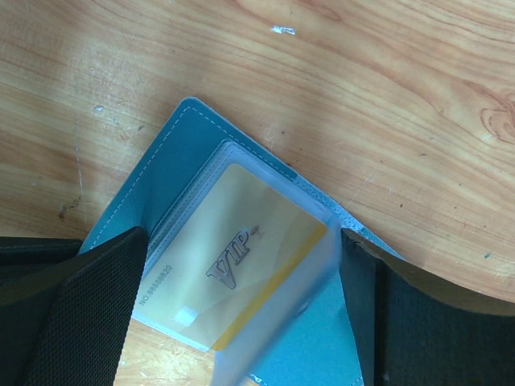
### Is the yellow VIP credit card too wide for a parallel gripper with a 2.8cm stroke? (Y/N)
Y

### Picture-wise, does getting the yellow VIP credit card to the blue card holder at <310, 358> require moving it down or up?
Down

